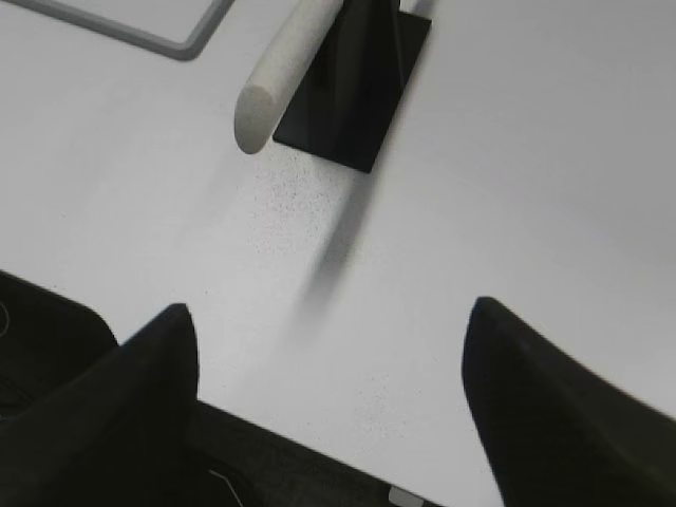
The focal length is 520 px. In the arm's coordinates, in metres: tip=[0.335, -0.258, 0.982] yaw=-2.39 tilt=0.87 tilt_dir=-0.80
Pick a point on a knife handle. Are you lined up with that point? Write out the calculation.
Knife handle: pixel (280, 72)
Spot straight below the gripper: (339, 426)
Gap right in the picture ~ -0.023 m
Gap up in the picture ~ 0.134 m
Picture right, in the arm's axes = (cos(yaw), sin(yaw)) = (cos(-2.39), sin(-2.39)) = (-0.731, -0.683)
Picture up, in the arm's axes = (-sin(yaw), cos(yaw)) = (0.683, -0.731)
Move = gap right * picture right + gap up * picture up = -0.023 * (-0.731, -0.683) + 0.134 * (0.683, -0.731) = (0.108, -0.082) m
New position = tip + move = (0.335, -0.258) + (0.108, -0.082) = (0.443, -0.340) m
Distance to move = sqrt(0.108**2 + (-0.082)**2) = 0.136 m
Lined up (within 0.02 m)? 0.136 >= 0.02, so no
